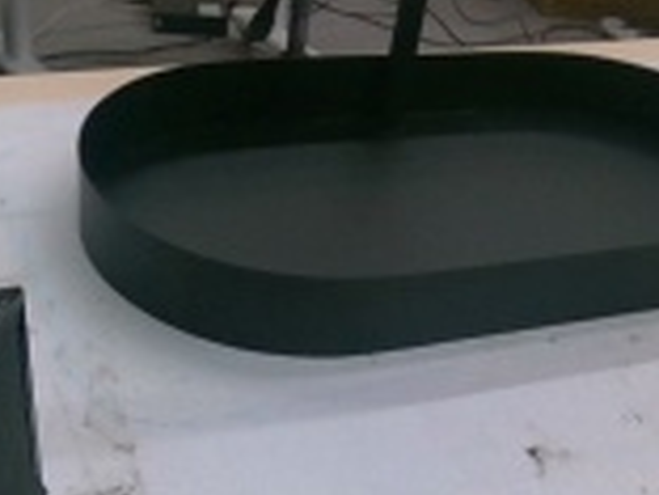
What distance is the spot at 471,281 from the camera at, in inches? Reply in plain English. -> The z-distance from the camera to the spot at 471,281 is 11.3 inches.
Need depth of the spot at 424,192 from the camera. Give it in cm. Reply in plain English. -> The depth of the spot at 424,192 is 38.5 centimeters.
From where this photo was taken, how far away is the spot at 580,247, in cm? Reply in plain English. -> The spot at 580,247 is at a depth of 36.5 centimeters.
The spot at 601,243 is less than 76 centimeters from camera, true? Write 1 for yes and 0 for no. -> 1
